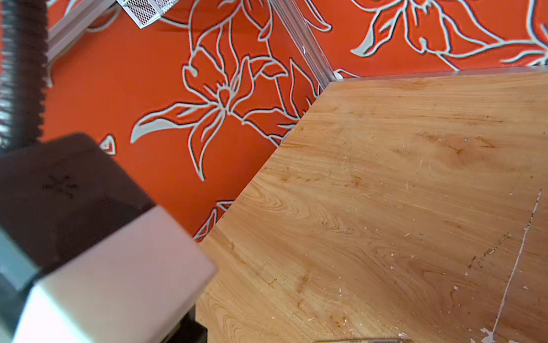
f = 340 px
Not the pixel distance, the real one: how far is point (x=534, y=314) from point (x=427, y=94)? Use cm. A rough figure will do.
about 40 centimetres
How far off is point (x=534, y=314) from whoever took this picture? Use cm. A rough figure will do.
about 29 centimetres
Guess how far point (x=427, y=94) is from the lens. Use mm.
about 596 millimetres
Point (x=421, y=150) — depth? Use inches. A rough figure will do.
about 20 inches
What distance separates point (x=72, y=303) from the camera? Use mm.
about 58 millimetres
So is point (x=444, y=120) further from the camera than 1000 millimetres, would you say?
no
